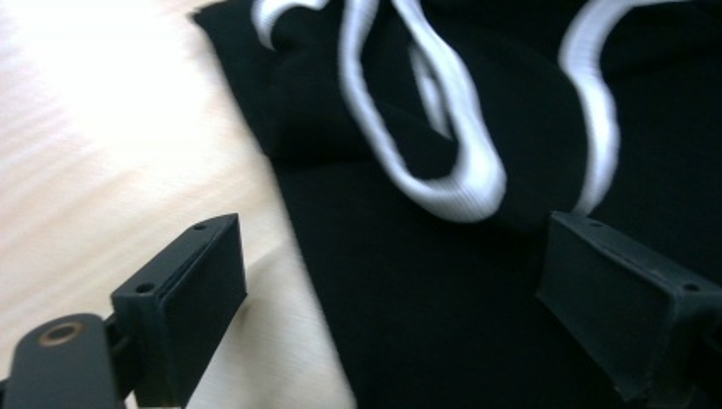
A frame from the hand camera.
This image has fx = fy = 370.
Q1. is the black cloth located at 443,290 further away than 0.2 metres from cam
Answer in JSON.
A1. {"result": false}

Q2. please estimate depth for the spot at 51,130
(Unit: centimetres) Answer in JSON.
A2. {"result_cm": 13.9}

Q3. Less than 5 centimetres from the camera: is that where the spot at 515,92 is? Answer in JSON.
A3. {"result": false}

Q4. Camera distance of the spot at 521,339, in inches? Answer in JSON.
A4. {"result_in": 3.4}

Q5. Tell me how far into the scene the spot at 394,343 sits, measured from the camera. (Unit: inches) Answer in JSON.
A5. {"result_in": 3.4}

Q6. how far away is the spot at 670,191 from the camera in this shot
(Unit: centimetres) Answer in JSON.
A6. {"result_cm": 10.3}

